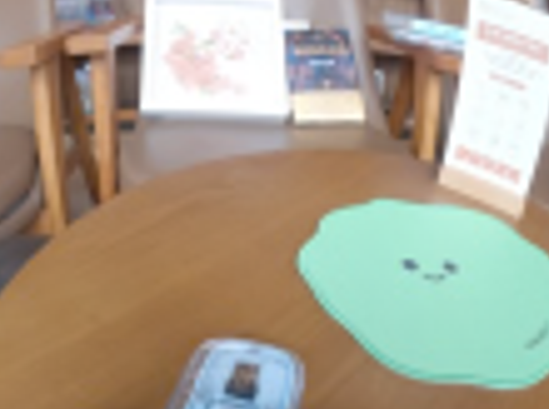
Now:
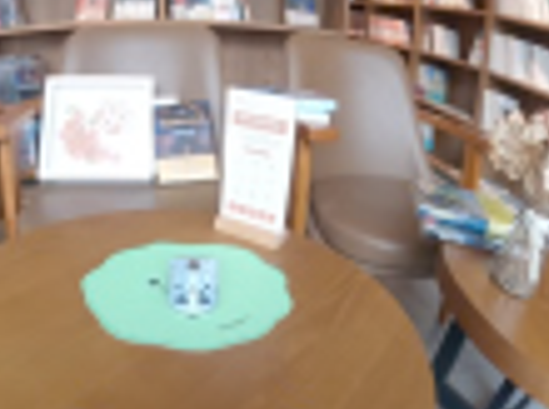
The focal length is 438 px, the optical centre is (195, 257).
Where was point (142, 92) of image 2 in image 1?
[269, 11]
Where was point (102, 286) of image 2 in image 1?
[331, 268]
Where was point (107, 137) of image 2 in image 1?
[226, 63]
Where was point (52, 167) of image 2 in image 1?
[157, 97]
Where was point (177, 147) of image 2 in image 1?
[314, 79]
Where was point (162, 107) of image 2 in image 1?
[293, 31]
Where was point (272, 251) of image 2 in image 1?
[517, 221]
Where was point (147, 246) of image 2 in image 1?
[366, 203]
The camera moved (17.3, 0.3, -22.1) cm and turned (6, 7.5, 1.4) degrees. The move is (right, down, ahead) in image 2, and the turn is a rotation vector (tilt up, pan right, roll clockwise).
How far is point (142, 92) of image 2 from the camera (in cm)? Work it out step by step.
In image 1: (269, 11)
Lens distortion: too large to triangulate
Estimated depth ≈ 109.4 cm
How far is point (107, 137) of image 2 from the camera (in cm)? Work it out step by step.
In image 1: (226, 63)
Lens distortion: too large to triangulate
Estimated depth ≈ 109.0 cm
